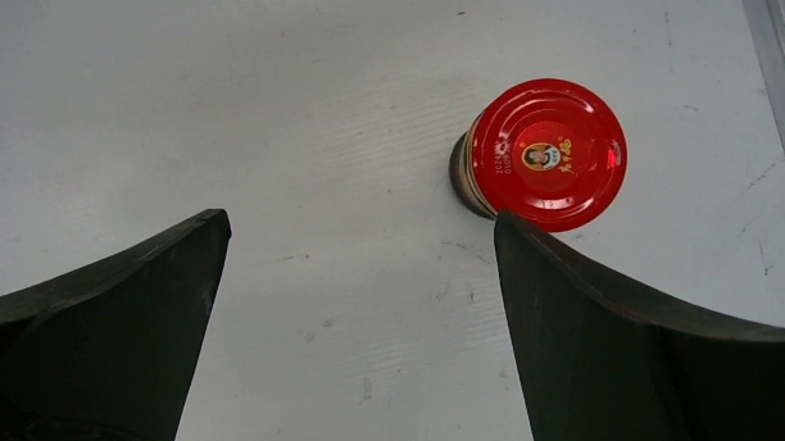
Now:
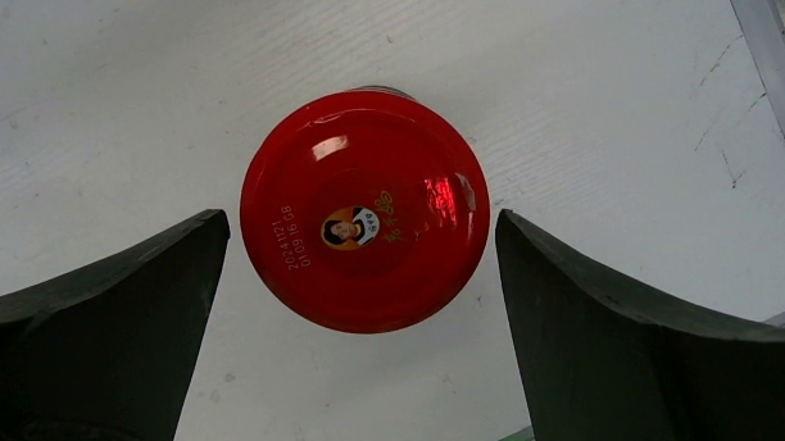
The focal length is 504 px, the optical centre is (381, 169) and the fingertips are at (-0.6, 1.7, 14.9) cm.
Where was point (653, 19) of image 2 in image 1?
[719, 131]
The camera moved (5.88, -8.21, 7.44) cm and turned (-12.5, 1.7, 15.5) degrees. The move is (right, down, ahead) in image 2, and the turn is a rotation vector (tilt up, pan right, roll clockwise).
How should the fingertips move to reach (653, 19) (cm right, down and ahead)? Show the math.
Match in image 1: (719, 131)
Lens distortion: small
Corrected for the turn = (719, 131) rotated by (12.5, -1.7, -15.5) degrees = (679, -73)
Parallax in y = -73 - 19 = -92 px
Pixels from centre = -73 - 169 = -242 px
Depth = (focal length · move down - pixels from centre · move ahead) / parallax = (504 · (-8.21) - (-242) · 7.44) / (-92) = (-4137.84 - (-1800.48)) / (-92) = -2337.36 / (-92) = 25.4 cm
Right of the camera ≈ 13.9 cm
Down from the camera ≈ -7.6 cm
From the fingertips = (right, down, depth) - fingertips = (13.9, -7.6, 25.4) - (-0.6, 1.7, 14.9) = (14.5, -9.3, 10.5) cm
Between the fingers? no
